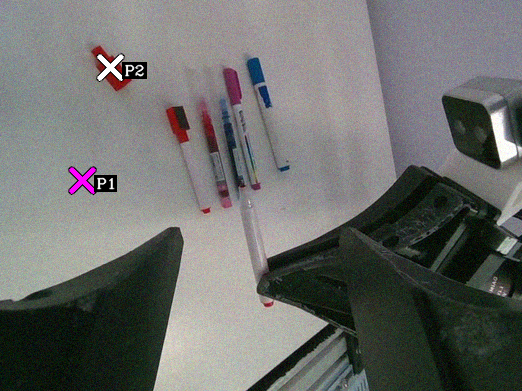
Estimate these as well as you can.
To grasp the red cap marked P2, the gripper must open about 16 mm.
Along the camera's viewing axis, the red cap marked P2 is 250 mm out.
